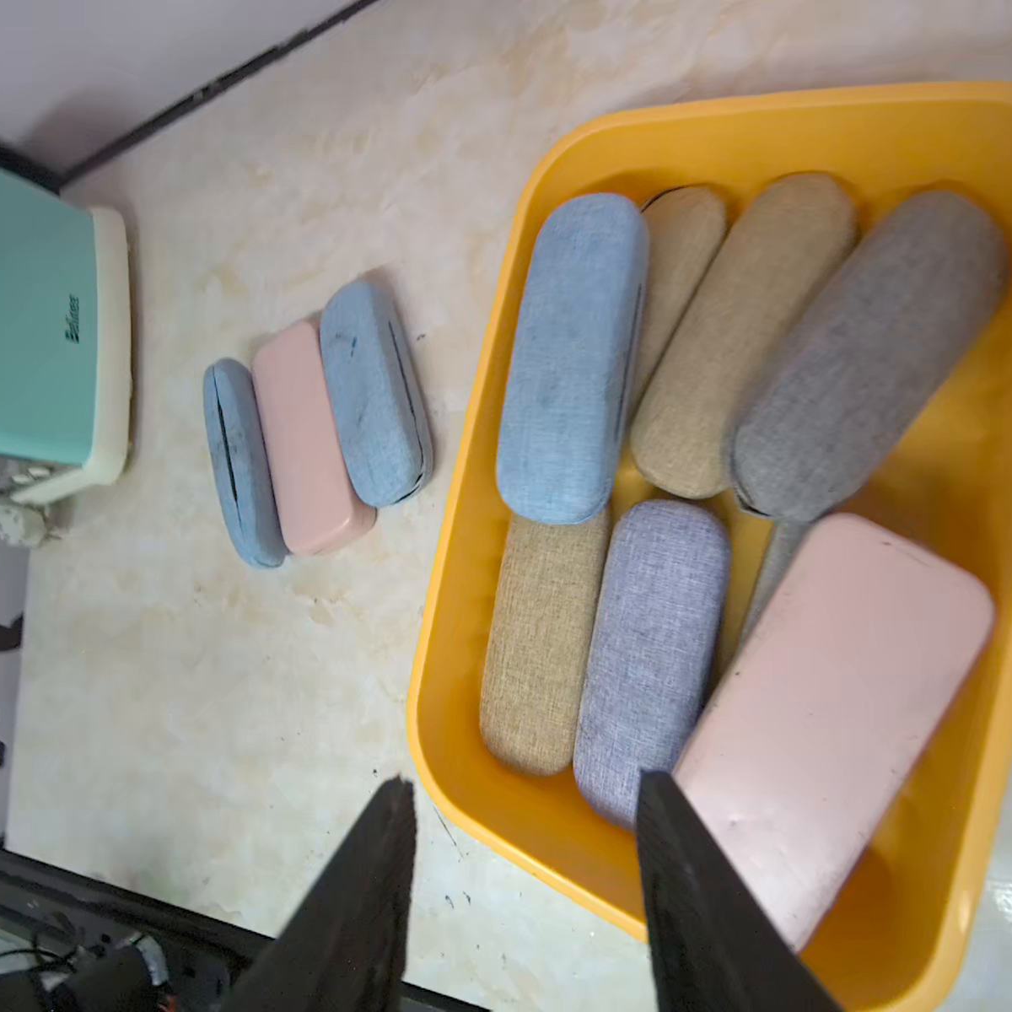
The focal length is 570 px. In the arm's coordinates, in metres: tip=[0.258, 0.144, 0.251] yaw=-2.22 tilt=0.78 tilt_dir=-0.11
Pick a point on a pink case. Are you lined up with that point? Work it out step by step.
Pink case: at (868, 637)
Spot straight below the gripper: (711, 685)
Error right in the picture: about 0.061 m
Error up in the picture: about 0.022 m
Picture right, in the arm's axes = (cos(yaw), sin(yaw)) = (cos(-2.22), sin(-2.22)) = (-0.605, -0.797)
Picture up, in the arm's axes = (-sin(yaw), cos(yaw)) = (0.797, -0.605)
Move = error right * picture right + error up * picture up = 0.061 * (-0.605, -0.797) + 0.022 * (0.797, -0.605) = (-0.019, -0.062) m
New position = tip + move = (0.258, 0.144) + (-0.019, -0.062) = (0.239, 0.082) m
Distance to move = sqrt((-0.019)^2 + (-0.062)^2) = 0.065 m
Lined up (within 0.02 m)? 0.065 >= 0.02, so no
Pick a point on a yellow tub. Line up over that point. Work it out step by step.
Yellow tub: at (969, 490)
Spot straight below the gripper: (711, 685)
Error right in the picture: about 0.111 m
Error up in the picture: about 0.083 m
Picture right, in the arm's axes = (cos(yaw), sin(yaw)) = (cos(-2.22), sin(-2.22)) = (-0.605, -0.797)
Picture up, in the arm's axes = (-sin(yaw), cos(yaw)) = (0.797, -0.605)
Move = error right * picture right + error up * picture up = 0.111 * (-0.605, -0.797) + 0.083 * (0.797, -0.605) = (-0.001, -0.139) m
New position = tip + move = (0.258, 0.144) + (-0.001, -0.139) = (0.257, 0.005) m
Distance to move = sqrt((-0.001)^2 + (-0.139)^2) = 0.139 m
Lined up before moving (within 0.02 m)? 0.139 >= 0.02, so no
